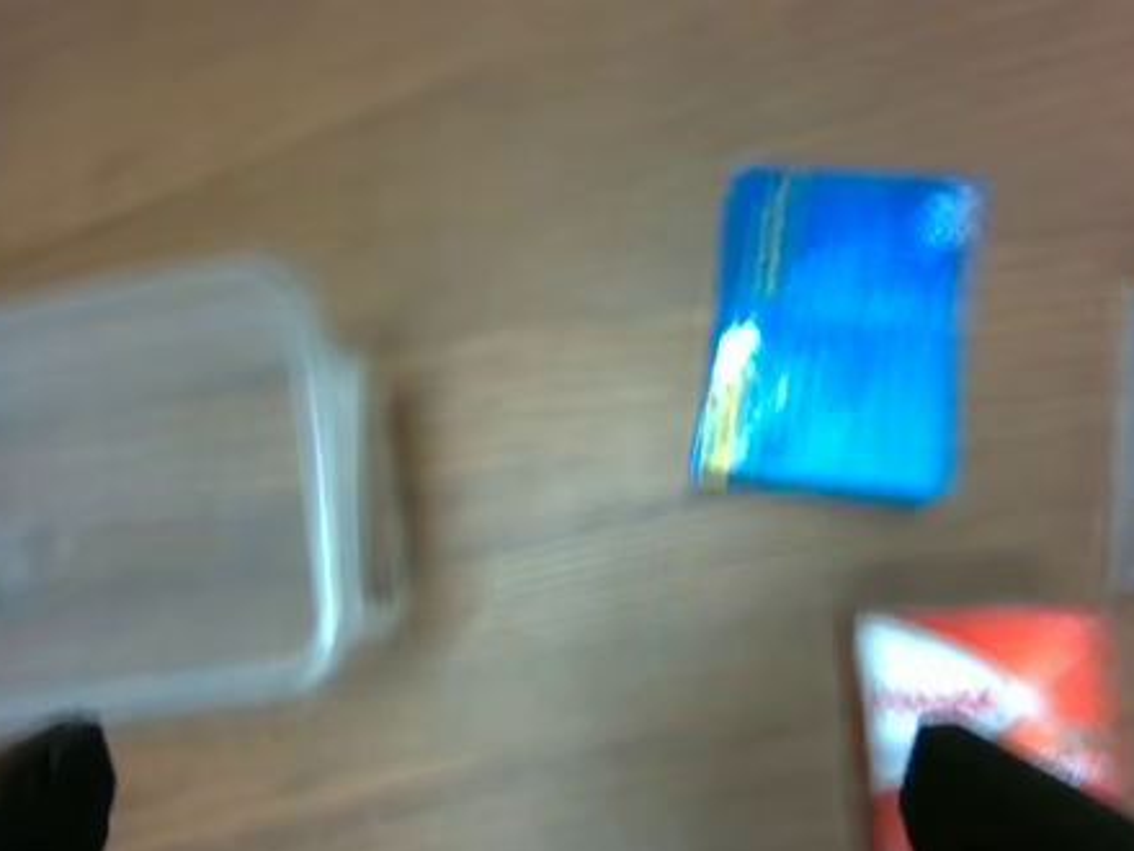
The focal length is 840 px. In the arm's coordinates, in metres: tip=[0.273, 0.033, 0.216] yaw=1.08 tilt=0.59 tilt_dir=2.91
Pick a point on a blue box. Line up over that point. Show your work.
Blue box: pixel (849, 248)
Spot straight below the gripper: (596, 635)
Offset right in the picture ≈ 0.089 m
Offset up in the picture ≈ 0.136 m
Picture right, in the arm's axes = (cos(yaw), sin(yaw)) = (cos(1.08), sin(1.08)) = (0.471, 0.882)
Picture up, in the arm's axes = (-sin(yaw), cos(yaw)) = (-0.882, 0.471)
Move = offset right * picture right + offset up * picture up = 0.089 * (0.471, 0.882) + 0.136 * (-0.882, 0.471) = (-0.078, 0.143) m
New position = tip + move = (0.273, 0.033) + (-0.078, 0.143) = (0.195, 0.176) m
Distance to move = sqrt((-0.078)^2 + 0.143^2) = 0.163 m
Lined up before the move (within 0.02 m)? 0.163 >= 0.02, so no
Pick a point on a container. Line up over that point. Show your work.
Container: pixel (109, 437)
Spot straight below the gripper: (596, 635)
Offset right in the picture ≈ -0.213 m
Offset up in the picture ≈ 0.080 m
Picture right, in the arm's axes = (cos(yaw), sin(yaw)) = (cos(1.08), sin(1.08)) = (0.471, 0.882)
Picture up, in the arm's axes = (-sin(yaw), cos(yaw)) = (-0.882, 0.471)
Move = offset right * picture right + offset up * picture up = -0.213 * (0.471, 0.882) + 0.080 * (-0.882, 0.471) = (-0.171, -0.150) m
New position = tip + move = (0.273, 0.033) + (-0.171, -0.150) = (0.102, -0.117) m
Distance to move = sqrt((-0.171)^2 + (-0.150)^2) = 0.227 m
Lined up before the move (within 0.02 m)? 0.227 >= 0.02, so no
